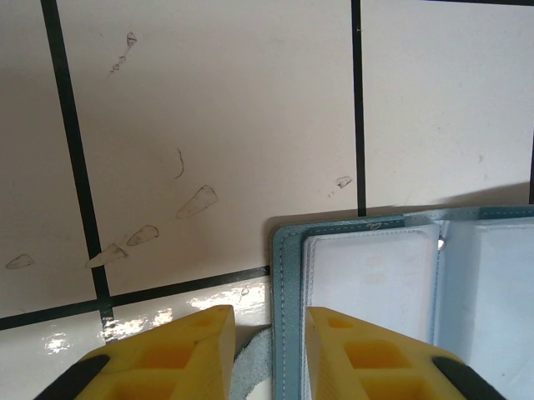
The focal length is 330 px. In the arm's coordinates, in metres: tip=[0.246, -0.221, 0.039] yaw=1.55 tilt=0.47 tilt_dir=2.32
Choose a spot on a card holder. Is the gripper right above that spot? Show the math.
Card holder: at (288, 292)
Going straight down, the gripper lands at: (240, 282)
Offset right in the image: about 0.018 m
Offset up in the image: about -0.006 m
Image right, in the arm's axes = (cos(yaw), sin(yaw)) = (cos(1.55), sin(1.55)) = (0.021, 1.000)
Image up, in the arm's axes = (-sin(yaw), cos(yaw)) = (-1.000, 0.021)
Move = offset right * image right + offset up * image up = 0.018 * (0.021, 1.000) + (-0.006) * (-1.000, 0.021) = (0.006, 0.018) m
Target = tip + move = (0.246, -0.221) + (0.006, 0.018) = (0.252, -0.203) m
Distance to move = sqrt(0.006^2 + 0.018^2) = 0.019 m
Lined up (within 0.02 m)? 0.019 < 0.02, so yes
